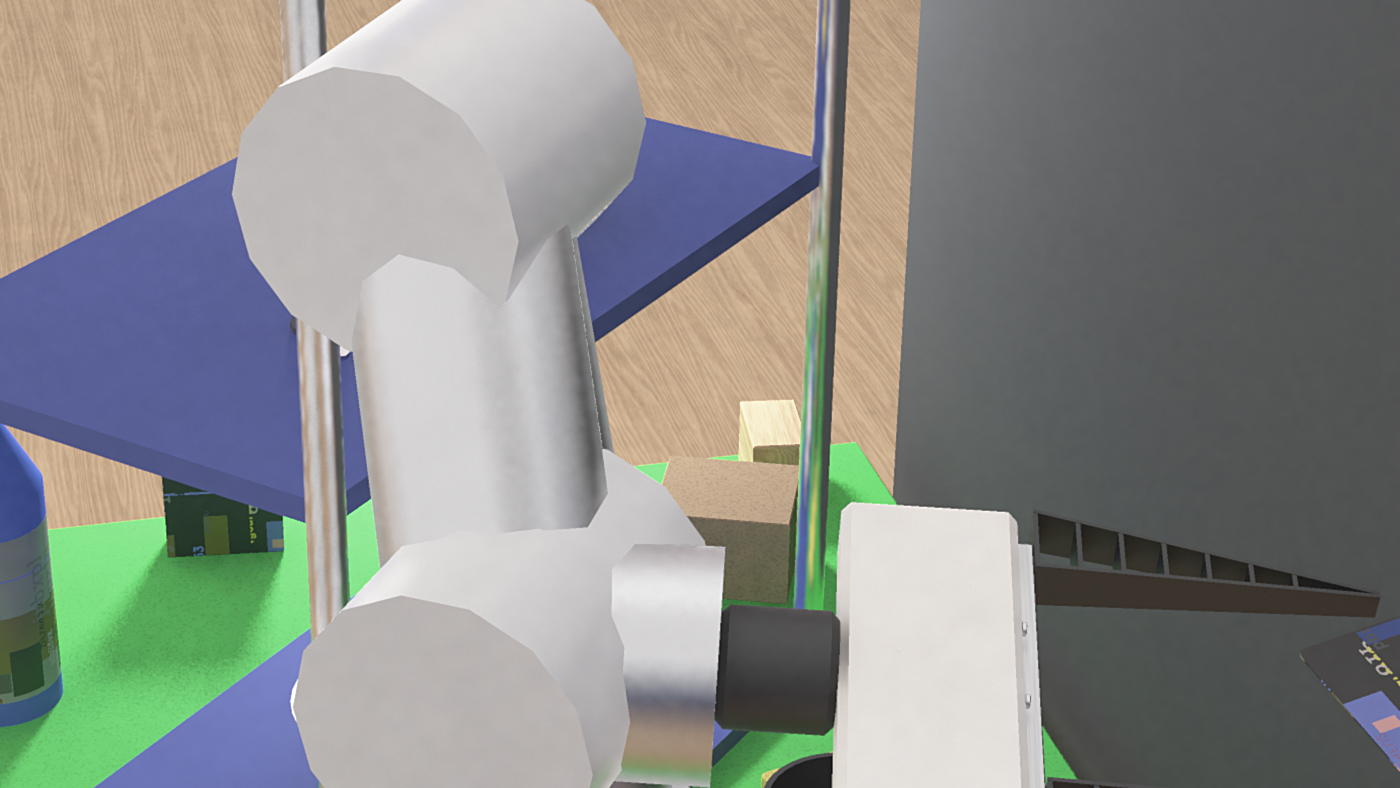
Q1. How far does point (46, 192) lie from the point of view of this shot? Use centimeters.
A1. 446 centimeters

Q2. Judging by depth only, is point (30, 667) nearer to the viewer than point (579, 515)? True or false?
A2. false

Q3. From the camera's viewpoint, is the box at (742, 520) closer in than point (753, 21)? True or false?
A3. true

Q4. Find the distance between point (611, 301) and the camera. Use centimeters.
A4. 135 centimeters

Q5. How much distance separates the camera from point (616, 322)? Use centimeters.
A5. 135 centimeters

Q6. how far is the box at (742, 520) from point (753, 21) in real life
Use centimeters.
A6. 359 centimeters

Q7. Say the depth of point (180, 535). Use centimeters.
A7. 176 centimeters

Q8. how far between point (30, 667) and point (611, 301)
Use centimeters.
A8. 45 centimeters

